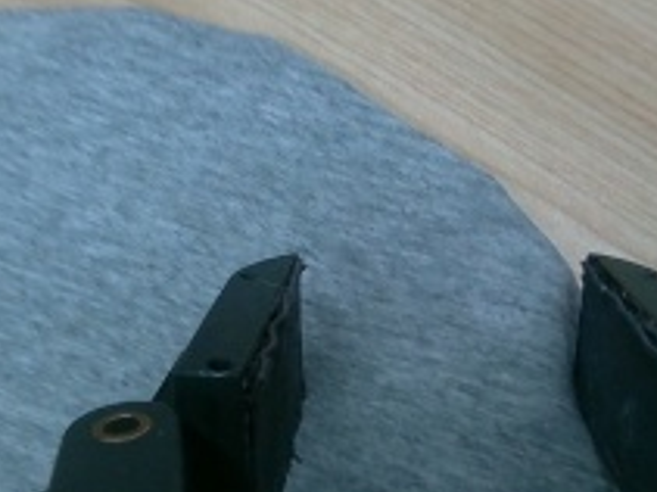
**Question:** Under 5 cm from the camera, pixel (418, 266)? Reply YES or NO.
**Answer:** NO

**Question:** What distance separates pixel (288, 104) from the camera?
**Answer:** Around 12.0 cm.

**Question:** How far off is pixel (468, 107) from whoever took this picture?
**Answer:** The depth is 12.3 cm.

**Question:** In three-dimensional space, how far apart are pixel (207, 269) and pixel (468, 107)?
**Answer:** Around 5.5 cm, point to point.

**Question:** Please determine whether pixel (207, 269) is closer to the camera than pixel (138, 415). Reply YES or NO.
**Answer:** NO

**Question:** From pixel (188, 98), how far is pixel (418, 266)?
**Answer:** Estimated: 5.1 cm.

